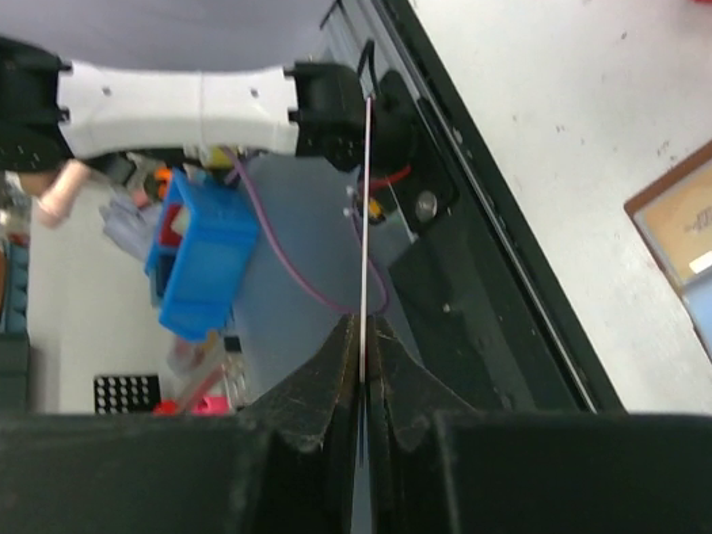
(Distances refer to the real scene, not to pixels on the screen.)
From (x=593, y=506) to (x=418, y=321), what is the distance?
20.25 inches

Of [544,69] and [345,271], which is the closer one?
[544,69]

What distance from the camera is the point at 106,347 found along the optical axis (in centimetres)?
242.9

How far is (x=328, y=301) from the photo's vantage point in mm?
668

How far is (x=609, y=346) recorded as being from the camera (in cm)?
37.9

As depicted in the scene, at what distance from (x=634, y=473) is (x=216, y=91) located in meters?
0.478

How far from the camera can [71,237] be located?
2.691m

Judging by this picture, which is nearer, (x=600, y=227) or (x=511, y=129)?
(x=600, y=227)

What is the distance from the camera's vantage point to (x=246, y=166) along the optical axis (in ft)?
3.041

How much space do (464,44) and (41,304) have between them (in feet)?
7.986

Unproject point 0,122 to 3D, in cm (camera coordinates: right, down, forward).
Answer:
(-26.8, -10.9, 40.6)

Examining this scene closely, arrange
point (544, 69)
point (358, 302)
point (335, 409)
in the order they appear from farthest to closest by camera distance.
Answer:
point (358, 302), point (544, 69), point (335, 409)

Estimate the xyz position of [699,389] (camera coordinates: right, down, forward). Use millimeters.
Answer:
(217, 78, 328)

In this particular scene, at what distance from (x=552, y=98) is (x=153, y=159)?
726 millimetres

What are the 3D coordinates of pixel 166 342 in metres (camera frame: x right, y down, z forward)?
(-0.915, 0.363, 2.605)

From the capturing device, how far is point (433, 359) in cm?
51.7

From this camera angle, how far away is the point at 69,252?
2.637m

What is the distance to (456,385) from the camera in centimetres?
49.2

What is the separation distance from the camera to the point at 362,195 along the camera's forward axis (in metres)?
0.628

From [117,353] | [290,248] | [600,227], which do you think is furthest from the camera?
[117,353]

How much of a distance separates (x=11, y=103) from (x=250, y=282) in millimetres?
491

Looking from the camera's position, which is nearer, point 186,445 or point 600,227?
point 186,445

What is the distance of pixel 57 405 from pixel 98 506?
2.507 metres
